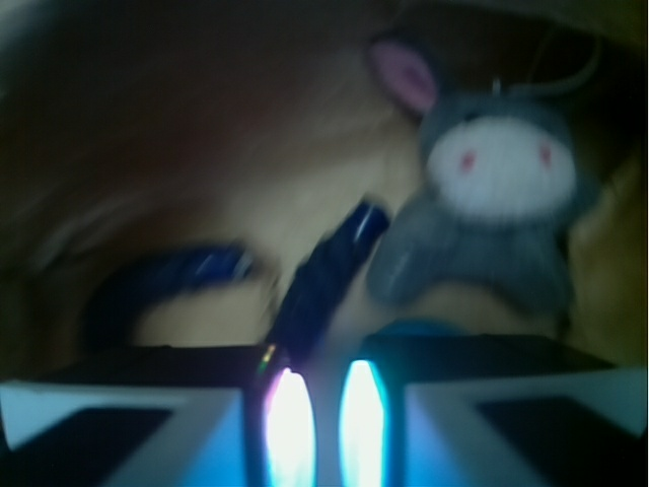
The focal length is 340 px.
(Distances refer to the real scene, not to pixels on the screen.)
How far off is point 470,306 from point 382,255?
1.36 inches

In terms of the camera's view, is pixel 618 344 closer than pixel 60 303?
Yes

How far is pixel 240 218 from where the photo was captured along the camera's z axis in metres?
0.125

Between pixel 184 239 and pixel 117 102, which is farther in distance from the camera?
pixel 184 239

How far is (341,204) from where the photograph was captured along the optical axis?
0.385 feet

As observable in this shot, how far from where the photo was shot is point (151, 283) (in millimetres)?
114

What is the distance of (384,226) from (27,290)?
0.134m

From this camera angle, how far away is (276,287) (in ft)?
0.405

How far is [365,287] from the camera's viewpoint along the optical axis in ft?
0.371

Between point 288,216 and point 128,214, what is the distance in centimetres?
6.1

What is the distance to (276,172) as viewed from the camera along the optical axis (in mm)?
118

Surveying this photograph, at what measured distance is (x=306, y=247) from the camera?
0.121 m

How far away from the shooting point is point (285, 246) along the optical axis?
12.2 centimetres

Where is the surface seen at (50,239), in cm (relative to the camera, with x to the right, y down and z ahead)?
(-9.2, -0.3, 11.4)

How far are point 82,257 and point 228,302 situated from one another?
0.064 meters

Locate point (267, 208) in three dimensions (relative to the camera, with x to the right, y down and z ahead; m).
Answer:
(-0.015, -0.015, 0.123)

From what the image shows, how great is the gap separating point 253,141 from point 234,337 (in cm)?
7.2

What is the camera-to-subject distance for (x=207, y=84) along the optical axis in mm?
93

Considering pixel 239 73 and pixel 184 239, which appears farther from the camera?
pixel 184 239

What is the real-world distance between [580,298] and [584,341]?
0.014 metres

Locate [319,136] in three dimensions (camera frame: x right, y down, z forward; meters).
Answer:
(0.004, -0.037, 0.111)
